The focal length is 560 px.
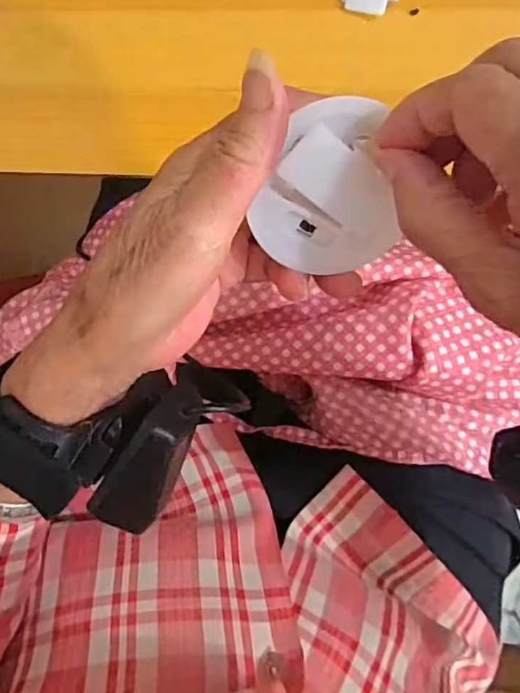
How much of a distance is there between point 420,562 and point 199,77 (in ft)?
1.052

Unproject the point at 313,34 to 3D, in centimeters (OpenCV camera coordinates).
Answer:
(3.1, -18.4, 31.3)

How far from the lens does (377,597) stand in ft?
1.118

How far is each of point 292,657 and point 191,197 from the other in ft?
0.714

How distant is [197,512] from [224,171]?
0.235 meters

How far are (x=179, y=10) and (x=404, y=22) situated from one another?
5.21 inches

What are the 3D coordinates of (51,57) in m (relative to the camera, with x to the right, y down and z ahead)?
(-0.127, -0.175, 0.306)

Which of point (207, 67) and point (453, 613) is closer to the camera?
point (207, 67)

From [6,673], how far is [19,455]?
0.468 ft

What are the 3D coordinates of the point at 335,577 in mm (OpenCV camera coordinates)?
(38, 123, 341)

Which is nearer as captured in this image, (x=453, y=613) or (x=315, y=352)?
(x=315, y=352)

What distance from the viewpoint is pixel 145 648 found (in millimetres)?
281

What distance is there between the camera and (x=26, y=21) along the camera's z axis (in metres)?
0.299

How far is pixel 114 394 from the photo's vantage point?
0.728ft

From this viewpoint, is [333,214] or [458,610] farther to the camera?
[458,610]

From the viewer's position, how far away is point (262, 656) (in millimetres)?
286

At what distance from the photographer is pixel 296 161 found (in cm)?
19.3

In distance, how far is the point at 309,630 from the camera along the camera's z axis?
30.2 cm

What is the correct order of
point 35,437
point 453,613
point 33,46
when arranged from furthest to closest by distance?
point 453,613 > point 33,46 > point 35,437

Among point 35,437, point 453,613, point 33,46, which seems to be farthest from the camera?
point 453,613

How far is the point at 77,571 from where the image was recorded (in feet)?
1.021

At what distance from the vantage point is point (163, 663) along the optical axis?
0.277 meters
